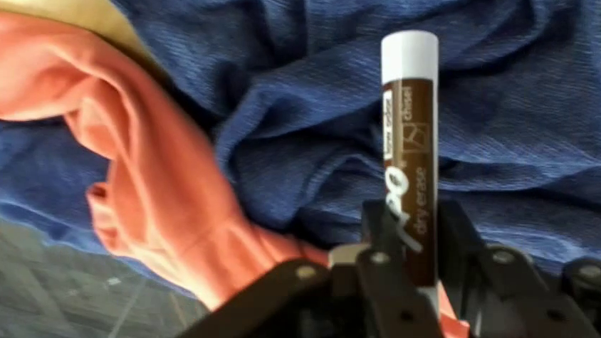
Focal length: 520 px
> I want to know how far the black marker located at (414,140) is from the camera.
The black marker located at (414,140) sits about 150 mm away.
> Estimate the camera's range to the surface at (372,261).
I'd say 125 mm.
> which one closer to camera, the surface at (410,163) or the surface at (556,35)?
The surface at (410,163) is closer to the camera.
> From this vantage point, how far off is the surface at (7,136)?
Roughly 551 mm from the viewpoint.
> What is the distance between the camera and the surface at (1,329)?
Approximately 3491 mm.
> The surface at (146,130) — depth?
410 mm or so.
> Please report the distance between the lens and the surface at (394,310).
Close to 98 mm.
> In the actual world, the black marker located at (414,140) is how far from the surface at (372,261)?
That's roughly 42 mm.
